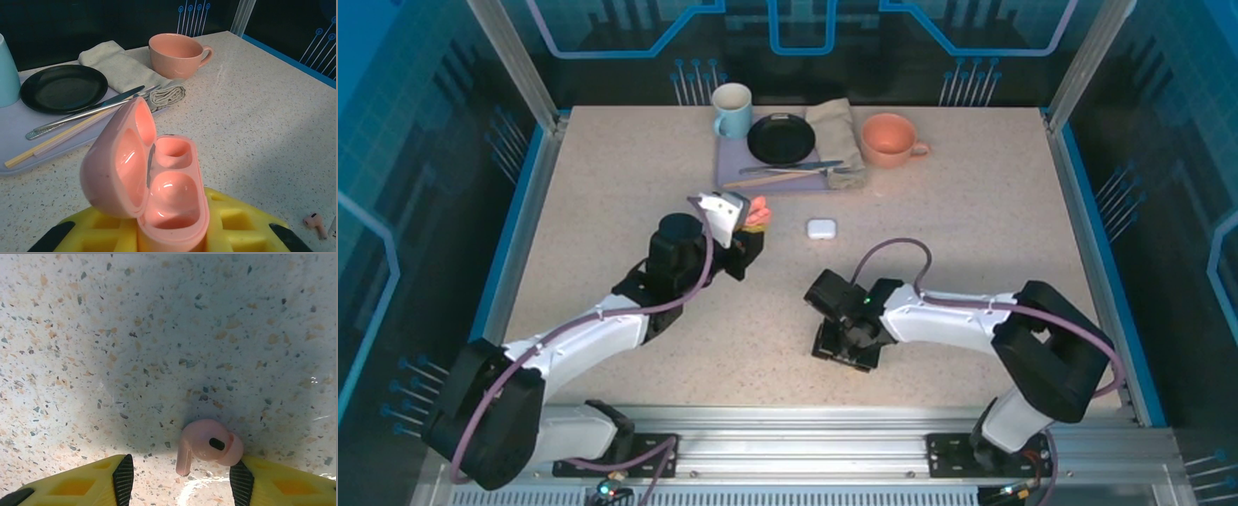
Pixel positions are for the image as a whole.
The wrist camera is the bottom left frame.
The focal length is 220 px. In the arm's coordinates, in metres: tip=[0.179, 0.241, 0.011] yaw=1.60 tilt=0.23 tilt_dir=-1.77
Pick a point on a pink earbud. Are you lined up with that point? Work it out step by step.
Pink earbud: pixel (209, 443)
Where the gripper would land: (181, 465)
Offset right in the image ≈ 0.012 m
Offset up in the image ≈ 0.018 m
Image right, in the arm's axes = (cos(yaw), sin(yaw)) = (cos(1.60), sin(1.60)) = (-0.029, 1.000)
Image up, in the arm's axes = (-sin(yaw), cos(yaw)) = (-1.000, -0.029)
Move = offset right × image right + offset up × image up = 0.012 × (-0.029, 1.000) + 0.018 × (-1.000, -0.029) = (-0.018, 0.011) m
New position = tip + move = (0.179, 0.241) + (-0.018, 0.011) = (0.161, 0.252) m
Length of the move = √((-0.018)² + 0.011²) = 0.021 m
Lined up (within 0.02 m)? 0.021 ≥ 0.02, so no
